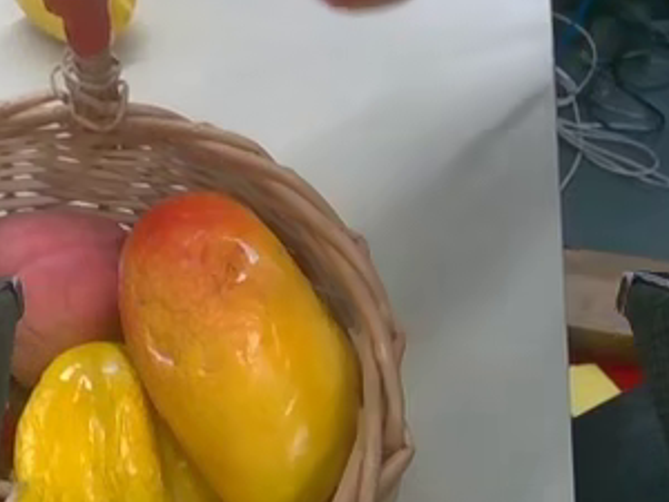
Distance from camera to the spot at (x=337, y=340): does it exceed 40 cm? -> No.
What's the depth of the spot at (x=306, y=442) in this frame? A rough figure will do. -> 22 cm.
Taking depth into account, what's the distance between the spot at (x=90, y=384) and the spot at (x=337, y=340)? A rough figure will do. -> 7 cm.
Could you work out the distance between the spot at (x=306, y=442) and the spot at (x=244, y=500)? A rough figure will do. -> 2 cm.
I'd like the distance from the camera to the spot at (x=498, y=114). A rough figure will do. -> 44 cm.
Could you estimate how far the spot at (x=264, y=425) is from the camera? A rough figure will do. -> 22 cm.
